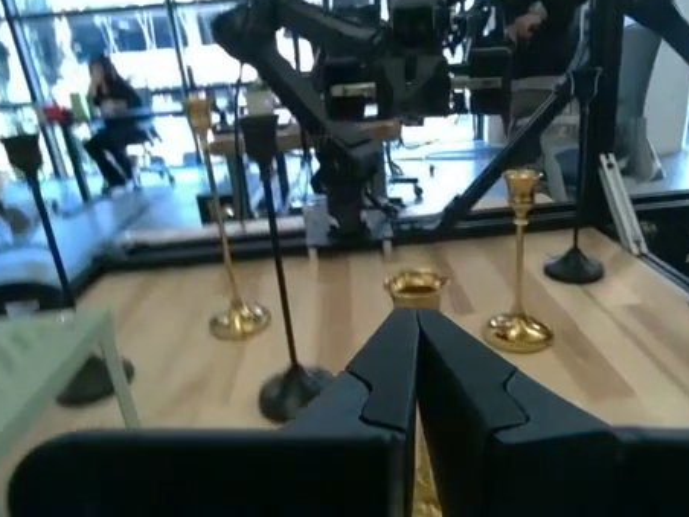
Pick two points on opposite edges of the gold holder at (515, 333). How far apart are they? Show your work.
True size ≈ 17.4 cm
Edge pixels: (518, 170), (518, 353)
Size in the image = 353 − 170 = 183 px
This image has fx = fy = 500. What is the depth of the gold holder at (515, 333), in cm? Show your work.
Depth = focal length × true size / size in the image = 500 × 17.4 / 183 = 47.5 cm
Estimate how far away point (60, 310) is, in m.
0.62
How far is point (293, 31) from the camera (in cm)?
63.8
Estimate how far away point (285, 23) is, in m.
0.64
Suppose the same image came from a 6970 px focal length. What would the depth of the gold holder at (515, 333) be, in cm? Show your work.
Depth = focal length × true size / size in the image = 6970 × 17.4 / 183 = 662.7 cm
